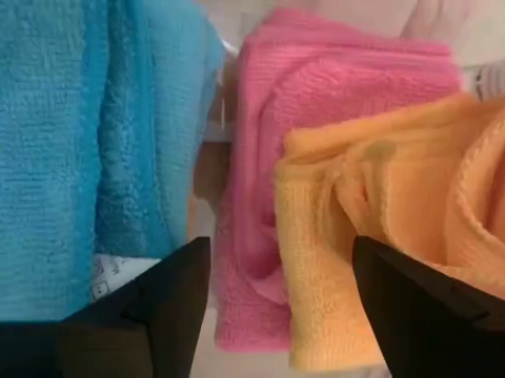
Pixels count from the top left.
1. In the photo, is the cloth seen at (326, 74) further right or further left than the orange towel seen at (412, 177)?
left
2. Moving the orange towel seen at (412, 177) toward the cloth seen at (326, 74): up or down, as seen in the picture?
up
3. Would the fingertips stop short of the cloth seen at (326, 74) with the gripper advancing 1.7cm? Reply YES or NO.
YES
